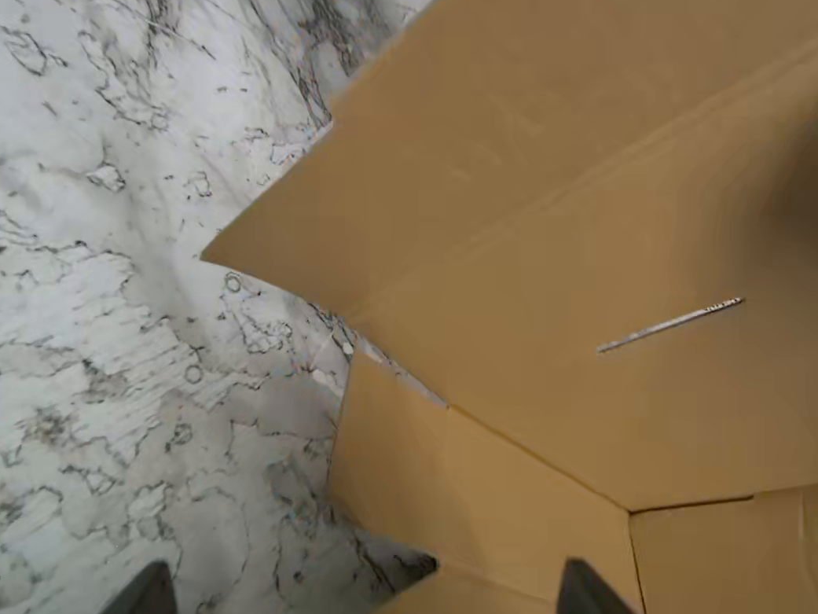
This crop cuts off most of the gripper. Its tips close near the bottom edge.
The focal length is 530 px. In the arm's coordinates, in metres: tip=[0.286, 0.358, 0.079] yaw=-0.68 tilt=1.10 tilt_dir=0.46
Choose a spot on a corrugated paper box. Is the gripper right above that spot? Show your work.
Corrugated paper box: at (643, 134)
Going straight down, the gripper lands at: (211, 590)
Gap right in the picture ≈ 0.025 m
Gap up in the picture ≈ 0.074 m
Picture right, in the arm's axes = (cos(yaw), sin(yaw)) = (cos(-0.68), sin(-0.68)) = (0.778, -0.629)
Picture up, in the arm's axes = (-sin(yaw), cos(yaw)) = (0.629, 0.778)
Move = gap right × picture right + gap up × picture up = 0.025 × (0.778, -0.629) + 0.074 × (0.629, 0.778) = (0.066, 0.042) m
New position = tip + move = (0.286, 0.358) + (0.066, 0.042) = (0.352, 0.400) m
Distance to move = √(0.066² + 0.042²) = 0.078 m
Lined up (within 0.02 m)? 0.078 ≥ 0.02, so no
